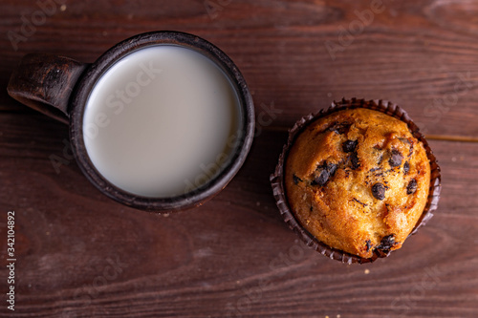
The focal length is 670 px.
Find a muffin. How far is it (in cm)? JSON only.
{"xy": [358, 180], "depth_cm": 28.5}
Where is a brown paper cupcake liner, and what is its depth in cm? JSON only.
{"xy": [320, 114], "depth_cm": 30.9}
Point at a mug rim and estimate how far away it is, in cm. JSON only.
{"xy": [103, 69], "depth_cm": 28.0}
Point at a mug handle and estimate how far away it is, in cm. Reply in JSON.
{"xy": [46, 83], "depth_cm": 27.1}
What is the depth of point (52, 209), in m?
0.33
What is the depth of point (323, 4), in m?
0.34
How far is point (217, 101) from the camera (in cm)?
28.6
